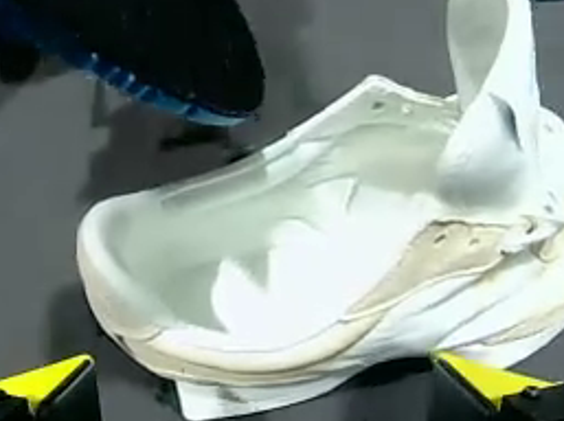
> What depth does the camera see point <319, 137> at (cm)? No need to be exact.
18 cm.
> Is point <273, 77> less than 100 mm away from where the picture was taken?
Nope.
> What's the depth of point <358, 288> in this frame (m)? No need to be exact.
0.15 m.
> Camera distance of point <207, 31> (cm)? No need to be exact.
11 cm.
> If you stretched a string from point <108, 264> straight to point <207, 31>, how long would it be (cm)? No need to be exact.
8 cm.
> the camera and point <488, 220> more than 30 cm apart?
Nope.
